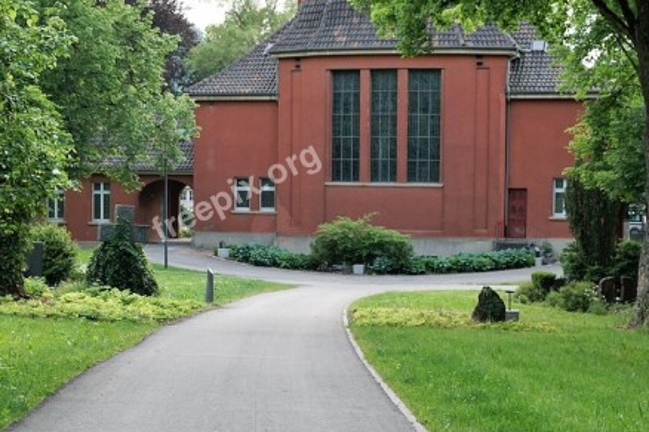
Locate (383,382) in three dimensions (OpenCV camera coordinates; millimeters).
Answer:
(747, 2135, 14535)

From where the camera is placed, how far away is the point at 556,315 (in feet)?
86.7

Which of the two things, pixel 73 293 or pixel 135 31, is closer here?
pixel 73 293

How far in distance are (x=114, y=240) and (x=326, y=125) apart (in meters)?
23.4

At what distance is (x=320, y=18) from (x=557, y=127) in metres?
11.5

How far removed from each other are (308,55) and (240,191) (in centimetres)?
734

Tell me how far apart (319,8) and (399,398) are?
40.0 meters

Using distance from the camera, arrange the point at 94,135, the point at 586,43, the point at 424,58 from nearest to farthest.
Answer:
the point at 586,43 < the point at 94,135 < the point at 424,58

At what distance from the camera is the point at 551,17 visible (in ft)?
92.2

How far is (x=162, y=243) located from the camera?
188 feet

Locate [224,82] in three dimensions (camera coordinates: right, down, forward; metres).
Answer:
(-4.71, -6.31, 53.35)

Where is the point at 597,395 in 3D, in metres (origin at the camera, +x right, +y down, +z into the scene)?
(3.12, 2.06, 13.11)

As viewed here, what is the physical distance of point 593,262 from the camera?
108 feet

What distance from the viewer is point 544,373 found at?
49.2 feet

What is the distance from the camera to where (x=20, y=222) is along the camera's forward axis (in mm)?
20311

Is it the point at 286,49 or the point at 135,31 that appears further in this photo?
the point at 286,49

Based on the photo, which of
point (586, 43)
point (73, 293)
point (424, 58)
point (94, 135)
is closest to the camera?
point (73, 293)

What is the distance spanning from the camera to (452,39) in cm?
4879

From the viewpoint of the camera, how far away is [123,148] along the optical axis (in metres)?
37.9

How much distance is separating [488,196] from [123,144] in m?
17.7

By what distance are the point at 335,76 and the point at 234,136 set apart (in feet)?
19.8

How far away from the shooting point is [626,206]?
3888 centimetres

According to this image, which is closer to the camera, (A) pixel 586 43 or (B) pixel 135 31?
(A) pixel 586 43
